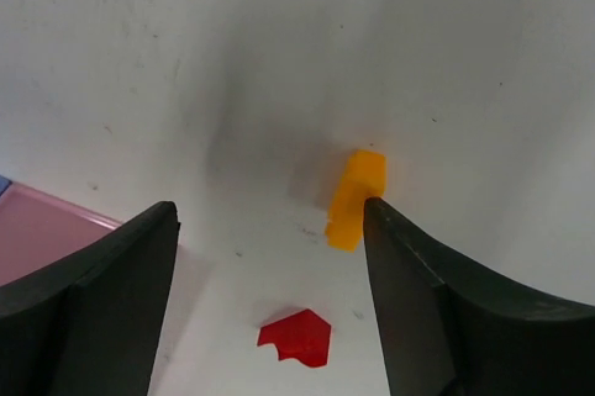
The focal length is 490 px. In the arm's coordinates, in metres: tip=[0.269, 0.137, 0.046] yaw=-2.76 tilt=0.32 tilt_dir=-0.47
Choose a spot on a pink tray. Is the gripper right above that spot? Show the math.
Pink tray: pixel (31, 228)
Where the gripper would land: (285, 164)
Error right in the image ≈ -0.097 m
Error up in the image ≈ -0.031 m
Image right, in the arm's axes = (cos(yaw), sin(yaw)) = (cos(-2.76), sin(-2.76)) = (-0.928, -0.372)
Image up, in the arm's axes = (-sin(yaw), cos(yaw)) = (0.372, -0.928)
Move = error right × image right + error up × image up = -0.097 × (-0.928, -0.372) + (-0.031) × (0.372, -0.928) = (0.078, 0.065) m
New position = tip + move = (0.269, 0.137) + (0.078, 0.065) = (0.347, 0.202) m
Distance to move = √(0.078² + 0.065²) = 0.102 m
Lined up (within 0.02 m)? 0.102 ≥ 0.02, so no
